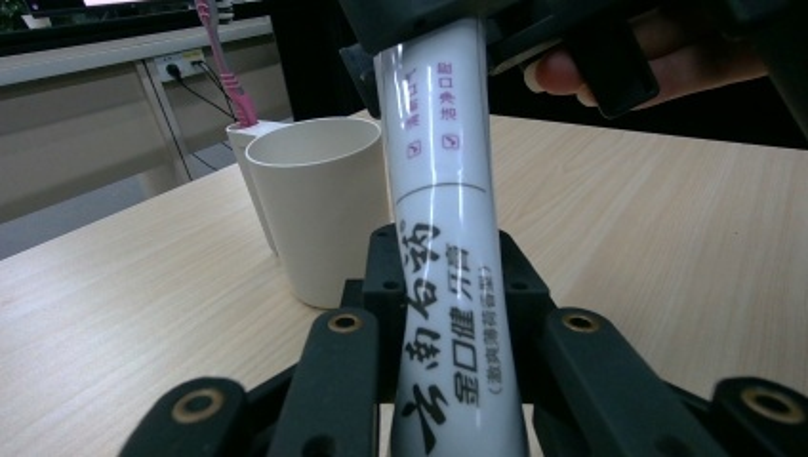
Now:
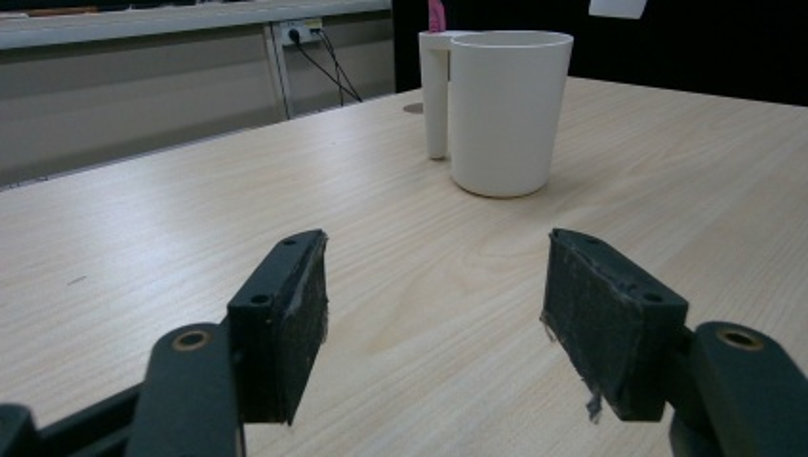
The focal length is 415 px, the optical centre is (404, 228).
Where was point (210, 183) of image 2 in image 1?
[2, 329]
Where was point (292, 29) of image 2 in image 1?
[170, 64]
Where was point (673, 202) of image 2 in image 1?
hidden
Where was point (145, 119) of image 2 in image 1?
[2, 184]
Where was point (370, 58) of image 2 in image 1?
[264, 83]
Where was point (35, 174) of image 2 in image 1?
out of view
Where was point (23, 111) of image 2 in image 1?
out of view
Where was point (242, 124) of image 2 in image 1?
[129, 172]
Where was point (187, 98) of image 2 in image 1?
[54, 153]
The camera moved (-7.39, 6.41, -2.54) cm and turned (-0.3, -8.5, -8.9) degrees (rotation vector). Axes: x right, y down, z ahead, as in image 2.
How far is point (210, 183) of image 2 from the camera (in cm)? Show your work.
Match in image 1: (2, 329)
Lens distortion: small
Corrected for the turn = (2, 329) rotated by (0.3, 8.5, 8.9) degrees = (98, 263)
Shift in x = 98 - 210 = -112 px
Pixels from centre = 98 - 404 = -306 px
Depth = (focal length * move right - pixels from centre * move ahead) / shift = (415 * (-7.39) - (-306) * (-2.54)) / (-112) = (-3066.85 - 777.24) / (-112) = -3844.09 / (-112) = 34.3 cm
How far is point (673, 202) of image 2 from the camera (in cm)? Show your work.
Match in image 1: hidden, so can't triangulate
Depth by eye ~ 26.4 cm
